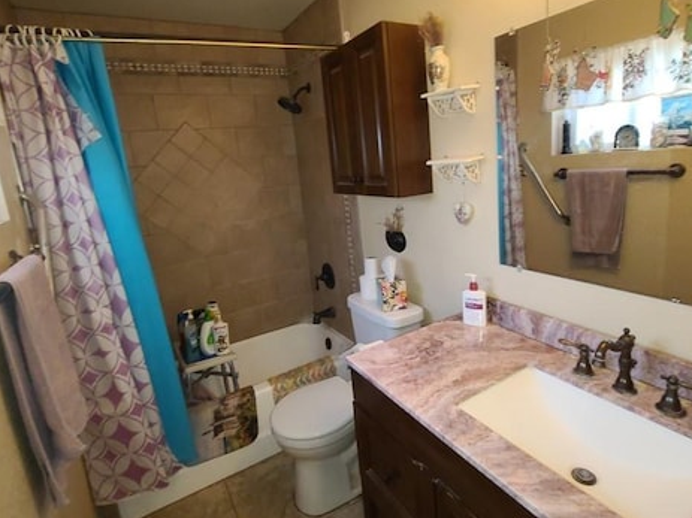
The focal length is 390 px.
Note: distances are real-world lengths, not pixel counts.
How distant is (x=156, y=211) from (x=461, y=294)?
6.28ft

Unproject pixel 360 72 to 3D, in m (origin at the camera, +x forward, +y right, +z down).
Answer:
(1.54, 0.06, -0.77)

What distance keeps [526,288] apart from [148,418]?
1.60 metres

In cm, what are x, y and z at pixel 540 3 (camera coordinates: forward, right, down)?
(109, 57, -76)

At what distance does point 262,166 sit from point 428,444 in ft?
7.10

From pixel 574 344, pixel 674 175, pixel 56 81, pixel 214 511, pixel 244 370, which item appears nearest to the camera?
pixel 674 175

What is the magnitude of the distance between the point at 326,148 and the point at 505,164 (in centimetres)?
132

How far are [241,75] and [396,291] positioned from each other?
1.81 metres

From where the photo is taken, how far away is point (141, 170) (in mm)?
2380

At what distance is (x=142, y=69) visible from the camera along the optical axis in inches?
88.9

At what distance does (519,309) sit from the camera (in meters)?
1.34

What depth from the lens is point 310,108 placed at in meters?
2.44

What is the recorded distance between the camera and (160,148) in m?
2.40

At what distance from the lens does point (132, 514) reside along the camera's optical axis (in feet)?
6.27

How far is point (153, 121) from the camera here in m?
2.35

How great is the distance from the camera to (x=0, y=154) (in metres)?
1.22

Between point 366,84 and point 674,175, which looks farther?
point 366,84

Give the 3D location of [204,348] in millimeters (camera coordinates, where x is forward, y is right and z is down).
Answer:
(2156, -754, 466)

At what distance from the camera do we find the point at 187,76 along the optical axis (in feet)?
7.78

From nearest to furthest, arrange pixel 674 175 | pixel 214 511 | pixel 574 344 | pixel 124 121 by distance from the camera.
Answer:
pixel 674 175 < pixel 574 344 < pixel 214 511 < pixel 124 121

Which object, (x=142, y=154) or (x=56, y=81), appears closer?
(x=56, y=81)

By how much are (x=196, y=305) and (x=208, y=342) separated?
1.88 feet
